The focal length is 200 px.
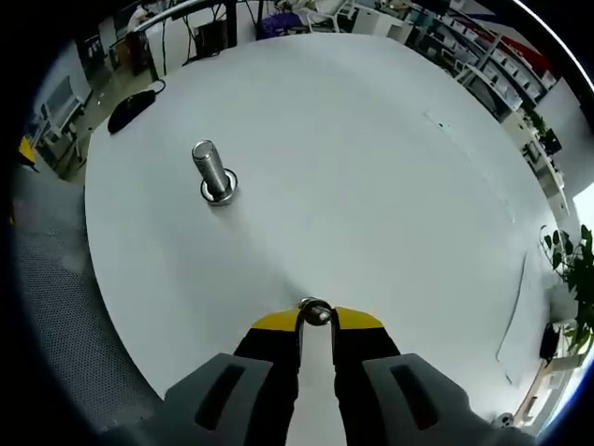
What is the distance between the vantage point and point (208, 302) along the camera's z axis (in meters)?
0.149

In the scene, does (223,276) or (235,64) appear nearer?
(223,276)

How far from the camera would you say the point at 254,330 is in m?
0.079

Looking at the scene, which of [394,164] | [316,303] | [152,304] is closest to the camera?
[316,303]

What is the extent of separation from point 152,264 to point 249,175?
0.136 m

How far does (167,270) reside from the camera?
0.508 ft

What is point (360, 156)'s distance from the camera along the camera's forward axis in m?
0.217

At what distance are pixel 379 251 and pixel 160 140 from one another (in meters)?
0.306

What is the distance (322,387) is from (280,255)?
0.423 feet

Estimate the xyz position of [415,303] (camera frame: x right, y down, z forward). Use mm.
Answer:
(118, 81, 160)

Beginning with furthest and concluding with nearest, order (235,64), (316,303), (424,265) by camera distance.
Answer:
(235,64) > (424,265) > (316,303)

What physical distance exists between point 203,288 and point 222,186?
3.57 inches

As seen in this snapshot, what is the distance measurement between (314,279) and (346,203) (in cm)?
8.1

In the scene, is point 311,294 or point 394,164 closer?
point 311,294

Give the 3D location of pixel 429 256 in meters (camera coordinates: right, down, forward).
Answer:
(0.145, 0.037, 0.179)

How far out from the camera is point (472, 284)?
16.9 centimetres

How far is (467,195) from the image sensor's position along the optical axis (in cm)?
21.8

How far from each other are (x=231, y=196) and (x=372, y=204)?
0.459 feet

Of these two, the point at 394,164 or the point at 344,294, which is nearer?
the point at 344,294

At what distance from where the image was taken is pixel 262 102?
24.1cm

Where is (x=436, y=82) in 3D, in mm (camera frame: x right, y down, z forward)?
(426, -442, 380)

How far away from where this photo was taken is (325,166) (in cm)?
20.6

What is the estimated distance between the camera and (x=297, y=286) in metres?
0.161
